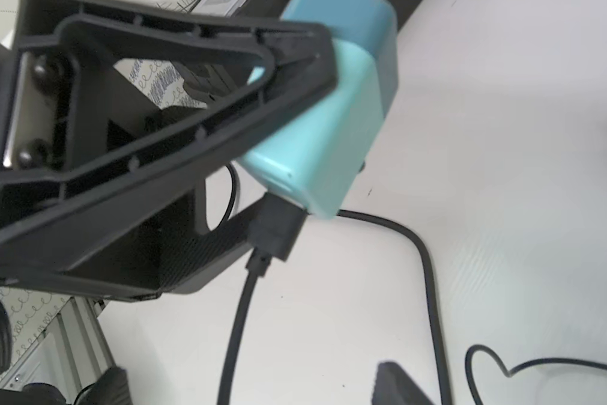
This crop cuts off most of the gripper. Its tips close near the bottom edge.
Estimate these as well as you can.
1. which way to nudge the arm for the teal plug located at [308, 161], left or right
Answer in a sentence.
For alignment with the teal plug located at [308, 161], the direction of travel is right.
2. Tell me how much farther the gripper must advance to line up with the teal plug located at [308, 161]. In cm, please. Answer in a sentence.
The forward distance from the fingertips along the tool axis to the teal plug located at [308, 161] is 1.5 cm.
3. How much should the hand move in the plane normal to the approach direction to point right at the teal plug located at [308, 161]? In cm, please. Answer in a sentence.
Aligning the claw with the teal plug located at [308, 161] in the gripper frame takes 1.2 cm right and 4.9 cm up.
